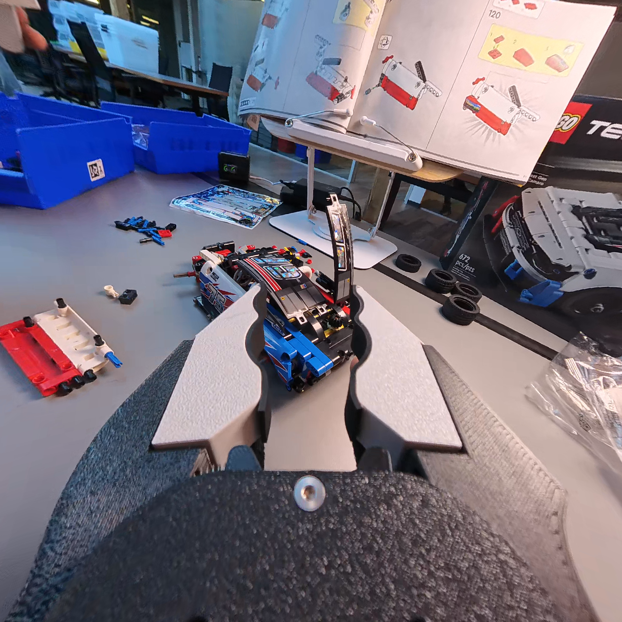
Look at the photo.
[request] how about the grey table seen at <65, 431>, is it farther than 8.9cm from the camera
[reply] yep
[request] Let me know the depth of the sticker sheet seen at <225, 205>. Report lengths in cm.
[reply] approximately 51.3cm
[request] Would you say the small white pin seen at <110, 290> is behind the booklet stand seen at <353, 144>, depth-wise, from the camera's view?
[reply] nope
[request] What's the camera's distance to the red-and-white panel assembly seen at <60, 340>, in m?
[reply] approximately 0.218m
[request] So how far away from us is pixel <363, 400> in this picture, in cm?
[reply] approximately 7.2cm
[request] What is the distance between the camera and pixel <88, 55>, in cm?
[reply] approximately 244.7cm
